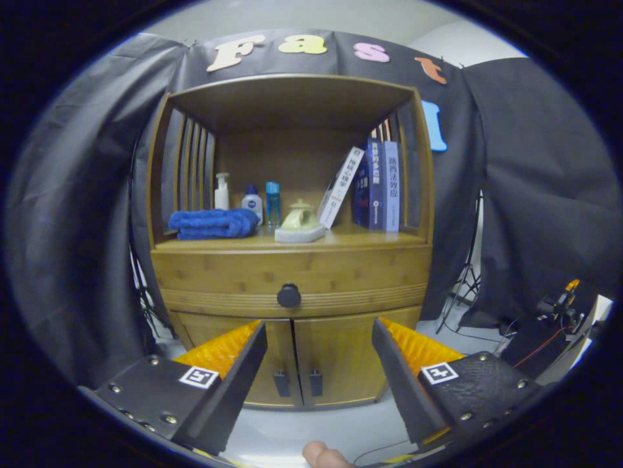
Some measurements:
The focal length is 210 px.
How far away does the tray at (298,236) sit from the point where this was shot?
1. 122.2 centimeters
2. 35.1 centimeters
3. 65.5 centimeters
2
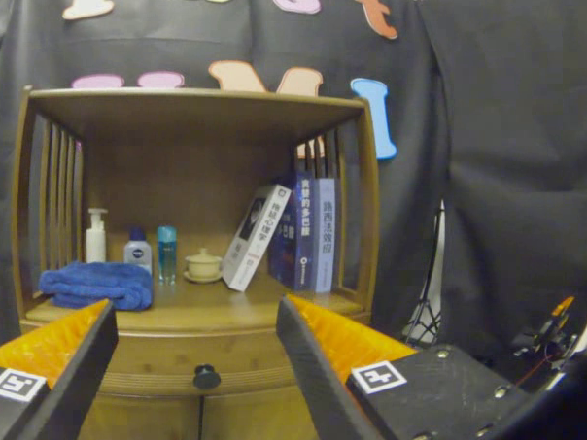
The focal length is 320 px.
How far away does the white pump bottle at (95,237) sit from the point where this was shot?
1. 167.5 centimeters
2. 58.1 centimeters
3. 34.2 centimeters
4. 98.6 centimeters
2
